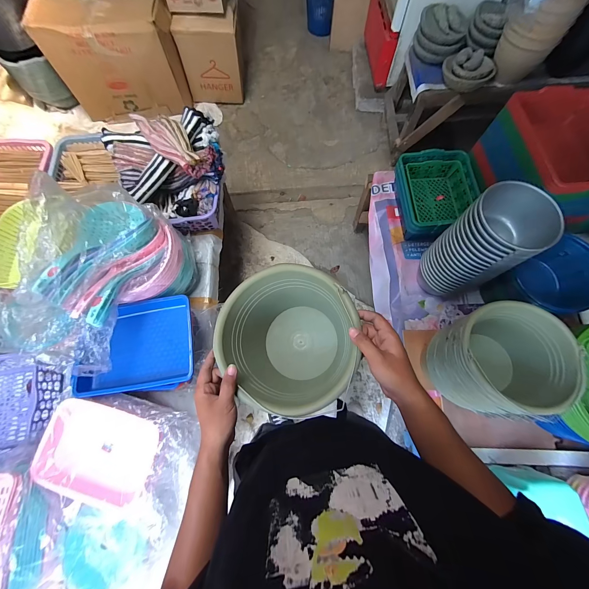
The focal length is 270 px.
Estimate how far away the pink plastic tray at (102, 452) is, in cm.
70.7
